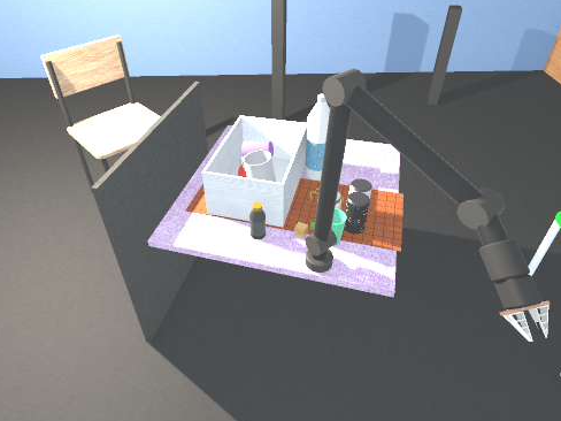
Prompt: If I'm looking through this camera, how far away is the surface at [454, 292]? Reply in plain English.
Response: Looking through the camera, the surface at [454, 292] is about 1.90 m away.

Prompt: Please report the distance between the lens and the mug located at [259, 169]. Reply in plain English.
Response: As far as I can tell, the mug located at [259, 169] is 1.26 m from the camera.

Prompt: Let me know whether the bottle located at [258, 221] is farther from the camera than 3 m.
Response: No

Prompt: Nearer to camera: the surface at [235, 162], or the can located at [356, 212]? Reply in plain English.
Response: In the comparison between the surface at [235, 162] and the can located at [356, 212], the closer to the camera is the can located at [356, 212].

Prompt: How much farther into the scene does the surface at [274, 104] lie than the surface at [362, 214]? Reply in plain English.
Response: The distance from the camera to the surface at [274, 104] exceeds that to the surface at [362, 214] by 1.66 m.

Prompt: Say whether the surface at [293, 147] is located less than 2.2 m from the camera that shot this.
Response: Yes

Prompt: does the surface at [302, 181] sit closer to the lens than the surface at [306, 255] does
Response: No

